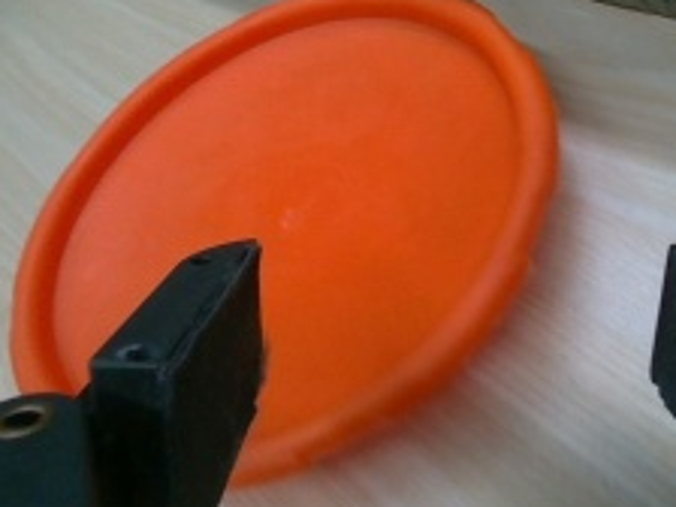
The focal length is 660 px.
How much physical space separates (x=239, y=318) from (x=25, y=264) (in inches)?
5.18

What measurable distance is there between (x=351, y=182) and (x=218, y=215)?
42mm

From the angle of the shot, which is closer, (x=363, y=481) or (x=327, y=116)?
(x=363, y=481)

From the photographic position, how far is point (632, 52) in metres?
0.165

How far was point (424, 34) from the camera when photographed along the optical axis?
7.27 inches

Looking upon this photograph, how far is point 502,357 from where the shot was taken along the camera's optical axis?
0.139 meters

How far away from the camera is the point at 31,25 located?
0.333 m

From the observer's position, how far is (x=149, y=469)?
0.229 feet

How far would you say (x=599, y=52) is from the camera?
170 millimetres

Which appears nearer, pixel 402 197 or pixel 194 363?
pixel 194 363

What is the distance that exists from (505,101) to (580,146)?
0.022m

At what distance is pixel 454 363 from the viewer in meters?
0.123

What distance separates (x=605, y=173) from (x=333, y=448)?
0.291ft

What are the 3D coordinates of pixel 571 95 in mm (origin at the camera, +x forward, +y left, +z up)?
(167, -62, 42)

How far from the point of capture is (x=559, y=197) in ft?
0.501

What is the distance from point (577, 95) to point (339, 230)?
7.2cm

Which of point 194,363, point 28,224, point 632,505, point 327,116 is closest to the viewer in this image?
point 194,363

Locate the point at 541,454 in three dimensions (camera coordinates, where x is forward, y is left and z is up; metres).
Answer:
(0.125, -0.040, -0.039)

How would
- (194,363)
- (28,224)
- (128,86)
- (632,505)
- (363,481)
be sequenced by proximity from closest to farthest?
(194,363)
(632,505)
(363,481)
(28,224)
(128,86)

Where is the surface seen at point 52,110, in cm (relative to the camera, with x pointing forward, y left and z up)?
(27.9, 11.7, 5.9)

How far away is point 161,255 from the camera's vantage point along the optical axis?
193 mm

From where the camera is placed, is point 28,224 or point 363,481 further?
point 28,224

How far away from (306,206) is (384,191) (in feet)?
0.077
